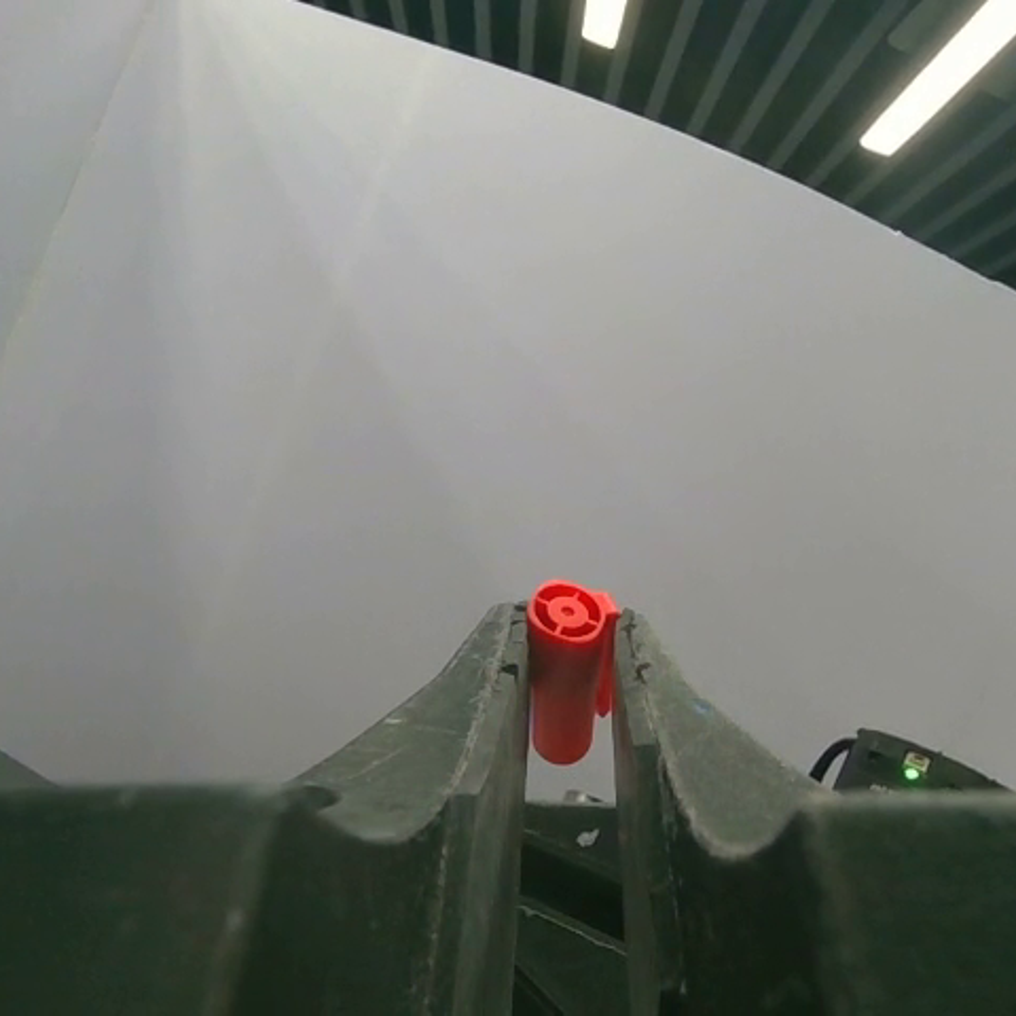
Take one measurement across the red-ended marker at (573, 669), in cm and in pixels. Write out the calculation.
Physical size ≈ 2.7 cm
Edges: (573, 585), (573, 760)
Size in pixels = 760 - 585 = 175 px
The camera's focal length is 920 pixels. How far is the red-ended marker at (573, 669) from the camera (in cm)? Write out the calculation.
Distance from the camera = focal length · physical size / size in pixels = 920 · 2.7 / 175 = 14.2 cm
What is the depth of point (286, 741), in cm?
74.8
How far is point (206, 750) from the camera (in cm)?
74.3
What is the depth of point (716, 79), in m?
3.22
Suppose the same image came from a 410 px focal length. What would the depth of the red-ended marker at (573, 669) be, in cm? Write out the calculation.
Distance from the camera = focal length · physical size / size in pixels = 410 · 2.7 / 175 = 6.3 cm
